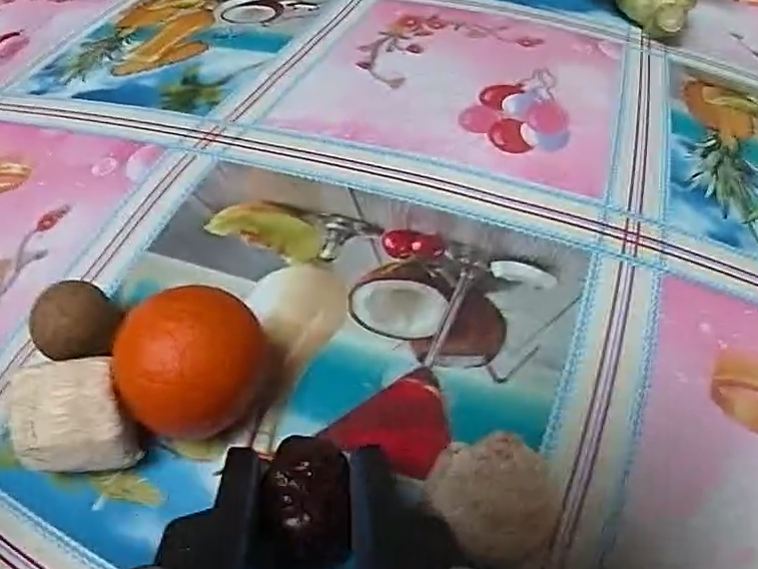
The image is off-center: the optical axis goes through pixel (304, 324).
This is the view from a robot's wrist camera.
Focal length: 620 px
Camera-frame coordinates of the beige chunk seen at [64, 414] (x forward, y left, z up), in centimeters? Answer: [12.2, 4.9, -2.1]
